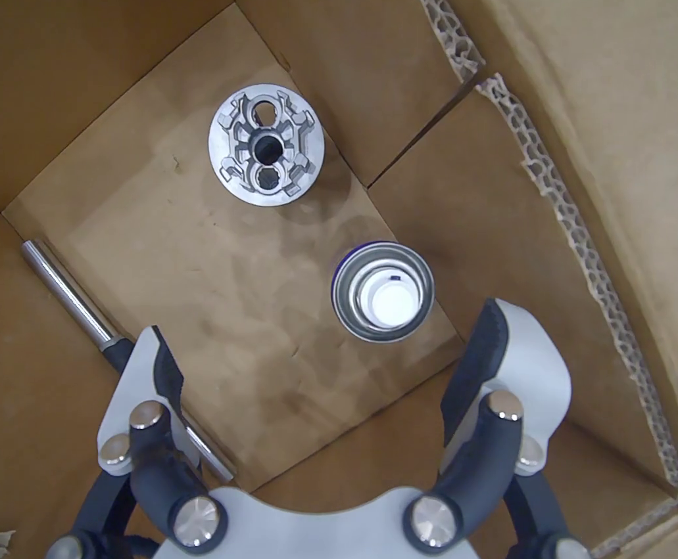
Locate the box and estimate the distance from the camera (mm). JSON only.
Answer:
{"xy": [83, 43], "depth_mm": 145}

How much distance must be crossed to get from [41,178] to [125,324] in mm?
114

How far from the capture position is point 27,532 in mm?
113

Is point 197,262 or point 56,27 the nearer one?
point 56,27

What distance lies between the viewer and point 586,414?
0.425 feet

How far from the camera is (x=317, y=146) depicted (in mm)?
163

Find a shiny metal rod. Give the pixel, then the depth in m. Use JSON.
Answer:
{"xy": [70, 299], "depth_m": 0.203}

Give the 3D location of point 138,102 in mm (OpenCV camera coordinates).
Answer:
(-131, -114, 199)

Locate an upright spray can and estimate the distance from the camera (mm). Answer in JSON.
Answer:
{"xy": [383, 293], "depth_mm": 123}

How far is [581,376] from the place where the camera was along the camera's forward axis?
0.115m

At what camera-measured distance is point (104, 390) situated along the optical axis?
19.3 cm

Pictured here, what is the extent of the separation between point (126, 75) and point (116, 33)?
0.030 meters

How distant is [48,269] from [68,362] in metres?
0.068

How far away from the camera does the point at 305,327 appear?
231mm

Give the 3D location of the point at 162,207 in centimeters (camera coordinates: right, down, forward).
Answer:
(-12.2, -4.6, 21.1)

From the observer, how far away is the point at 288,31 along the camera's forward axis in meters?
0.157

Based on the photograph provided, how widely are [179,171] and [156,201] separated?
0.026 meters

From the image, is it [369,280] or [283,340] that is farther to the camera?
[283,340]

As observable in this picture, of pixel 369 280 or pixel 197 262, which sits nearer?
pixel 369 280

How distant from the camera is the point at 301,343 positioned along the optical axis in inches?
9.17
